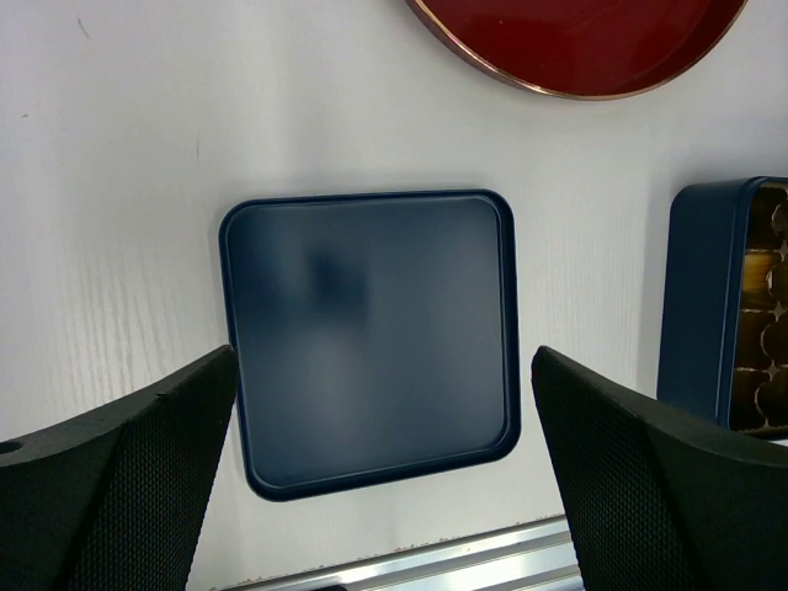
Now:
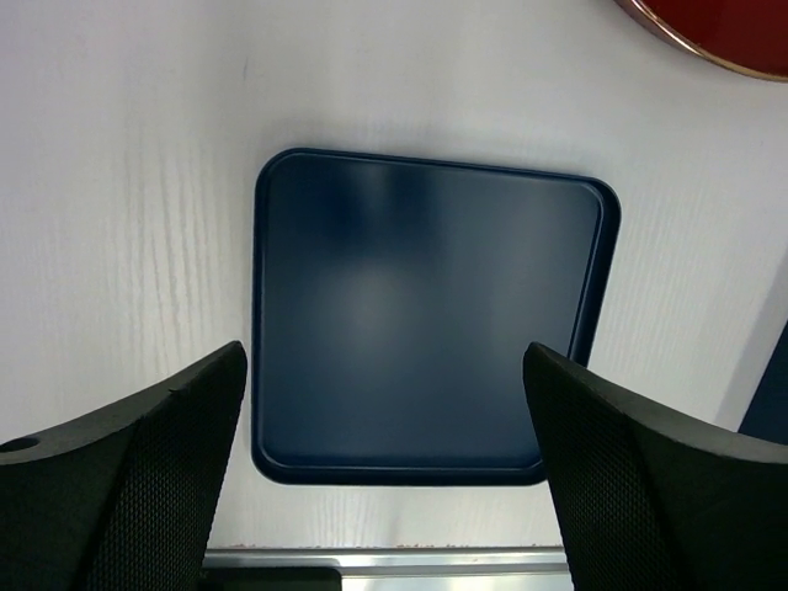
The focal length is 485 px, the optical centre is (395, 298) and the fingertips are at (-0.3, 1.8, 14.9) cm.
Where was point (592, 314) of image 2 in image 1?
[512, 299]
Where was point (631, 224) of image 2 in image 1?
[523, 222]
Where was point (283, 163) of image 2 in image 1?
[239, 217]
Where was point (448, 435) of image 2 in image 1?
[418, 429]
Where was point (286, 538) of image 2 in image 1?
[289, 564]
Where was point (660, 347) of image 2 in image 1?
[574, 318]
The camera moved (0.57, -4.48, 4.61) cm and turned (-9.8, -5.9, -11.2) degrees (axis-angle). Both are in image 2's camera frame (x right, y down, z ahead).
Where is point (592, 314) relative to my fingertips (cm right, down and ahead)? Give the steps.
Same point in image 1: (512, 299)
Lens distortion: small
Corrected for the turn = (512, 299) rotated by (9.8, 5.9, 11.2) degrees = (573, 243)
Disparity in y = 243 - 314 = -71 px
Pixels from centre = 243 - 298 = -55 px
Depth = (focal length * move down - pixels from centre * move ahead) / disparity = (485 * (-4.48) - (-55) * 4.61) / (-71) = (-2172.8 - (-253.55)) / (-71) = -1919.25 / (-71) = 27.0 cm
Right of the camera = (x - centre x) * depth / focal length = (592 - 395) * 27.0 / 485 = 11.0 cm
Down from the camera = (y - centre y) * depth / focal length = (314 - 298) * 27.0 / 485 = 0.9 cm
From the fingertips = (right, down, depth) - fingertips = (11.0, 0.9, 27.0) - (-0.3, 1.8, 14.9) = (11.3, -0.9, 12.1) cm
Would the fingertips close on that exact spot? no
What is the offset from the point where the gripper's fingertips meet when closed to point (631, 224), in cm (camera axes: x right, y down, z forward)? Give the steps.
Same point in image 1: (523, 222)
Lens distortion: small
Corrected for the turn = (523, 222) rotated by (9.8, 5.9, 11.2) degrees = (606, 164)
Disparity in y = 164 - 224 = -60 px
Pixels from centre = 164 - 298 = -134 px
Depth = (focal length * move down - pixels from centre * move ahead) / disparity = (485 * (-4.48) - (-134) * 4.61) / (-60) = (-2172.8 - (-617.74)) / (-60) = -1555.06 / (-60) = 25.9 cm
Right of the camera ≈ 12.7 cm
Down from the camera ≈ -3.9 cm
From the fingertips = (right, down, depth) - fingertips = (12.7, -3.9, 25.9) - (-0.3, 1.8, 14.9) = (13.0, -5.7, 11.0) cm
Would the fingertips close on that exact spot? no
